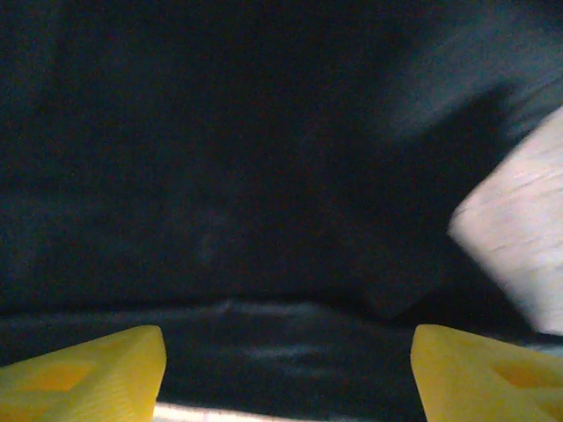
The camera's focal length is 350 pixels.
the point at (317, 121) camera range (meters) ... 0.163
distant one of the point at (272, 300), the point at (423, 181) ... point at (272, 300)
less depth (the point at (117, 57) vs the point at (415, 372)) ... point at (415, 372)
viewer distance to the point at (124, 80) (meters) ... 0.167
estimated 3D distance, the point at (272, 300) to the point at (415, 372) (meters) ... 0.121
